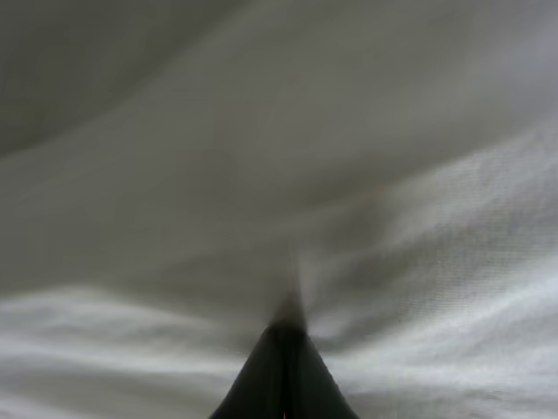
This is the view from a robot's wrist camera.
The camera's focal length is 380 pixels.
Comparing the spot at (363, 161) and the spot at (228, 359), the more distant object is the spot at (228, 359).
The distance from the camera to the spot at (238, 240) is 3.4 in.
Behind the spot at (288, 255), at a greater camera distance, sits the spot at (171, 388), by 1.6 in.
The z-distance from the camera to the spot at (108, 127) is 3.2 in.
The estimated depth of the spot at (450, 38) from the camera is 2.2 in.
